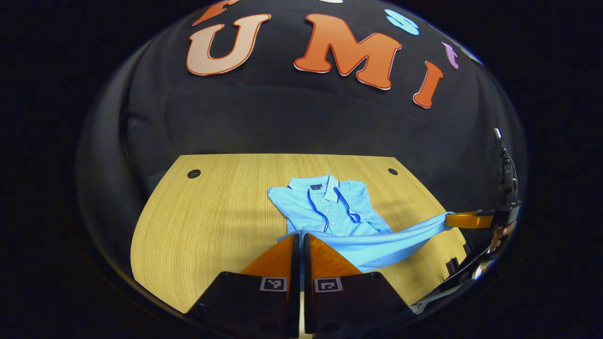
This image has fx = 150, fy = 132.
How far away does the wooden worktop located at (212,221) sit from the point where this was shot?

32.1cm.

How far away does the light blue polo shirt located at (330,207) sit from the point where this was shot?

41.2cm.

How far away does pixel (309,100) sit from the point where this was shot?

45.8cm.

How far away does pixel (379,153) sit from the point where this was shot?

69.9cm.

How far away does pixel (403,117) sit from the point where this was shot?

53.1cm.

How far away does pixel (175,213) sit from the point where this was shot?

30.6cm.

